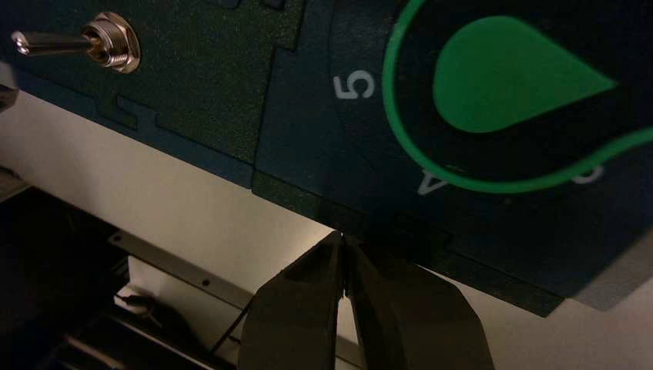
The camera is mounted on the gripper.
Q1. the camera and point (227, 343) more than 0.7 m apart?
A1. no

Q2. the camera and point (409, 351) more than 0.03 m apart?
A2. yes

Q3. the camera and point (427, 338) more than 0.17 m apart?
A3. no

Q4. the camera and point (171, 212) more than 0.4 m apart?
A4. no

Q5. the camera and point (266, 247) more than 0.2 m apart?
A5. yes

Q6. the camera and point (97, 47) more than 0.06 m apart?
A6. yes

